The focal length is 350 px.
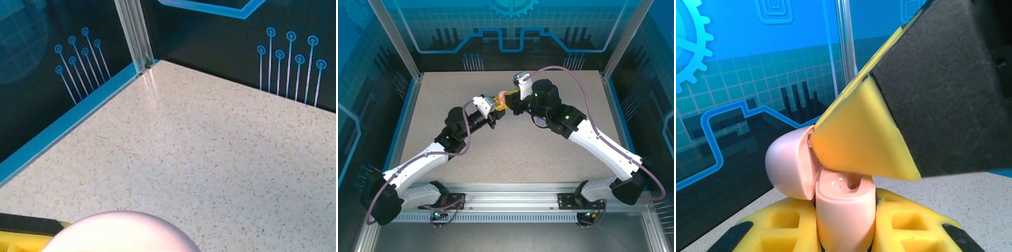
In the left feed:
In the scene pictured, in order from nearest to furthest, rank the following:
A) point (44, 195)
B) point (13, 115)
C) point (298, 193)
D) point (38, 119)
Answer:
point (298, 193), point (44, 195), point (13, 115), point (38, 119)

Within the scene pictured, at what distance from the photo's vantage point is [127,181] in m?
0.600

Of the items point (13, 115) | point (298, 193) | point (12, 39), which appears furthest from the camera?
point (13, 115)

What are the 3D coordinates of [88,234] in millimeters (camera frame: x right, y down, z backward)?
(-21, 28, -89)

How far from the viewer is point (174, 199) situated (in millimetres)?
555

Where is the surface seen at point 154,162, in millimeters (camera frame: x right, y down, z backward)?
(-25, 65, -620)

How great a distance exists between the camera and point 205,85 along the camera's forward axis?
758 mm

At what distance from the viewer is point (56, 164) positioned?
66.4 centimetres

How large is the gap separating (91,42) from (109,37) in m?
0.050

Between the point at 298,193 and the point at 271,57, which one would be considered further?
the point at 271,57

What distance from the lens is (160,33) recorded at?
828mm

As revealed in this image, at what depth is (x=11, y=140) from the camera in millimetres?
716

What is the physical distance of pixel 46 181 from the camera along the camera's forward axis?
634 millimetres

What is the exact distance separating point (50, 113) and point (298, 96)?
1.671 feet

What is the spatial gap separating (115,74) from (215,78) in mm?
253

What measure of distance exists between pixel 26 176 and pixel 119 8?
1.378 feet

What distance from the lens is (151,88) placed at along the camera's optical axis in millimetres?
791

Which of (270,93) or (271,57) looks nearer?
(271,57)

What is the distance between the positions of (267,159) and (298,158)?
47 mm

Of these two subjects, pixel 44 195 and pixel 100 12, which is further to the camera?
pixel 100 12

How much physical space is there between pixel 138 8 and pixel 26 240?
77.0 centimetres

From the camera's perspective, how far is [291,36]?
1.988 ft

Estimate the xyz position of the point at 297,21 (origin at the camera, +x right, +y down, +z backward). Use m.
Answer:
(0.206, -0.165, -0.584)
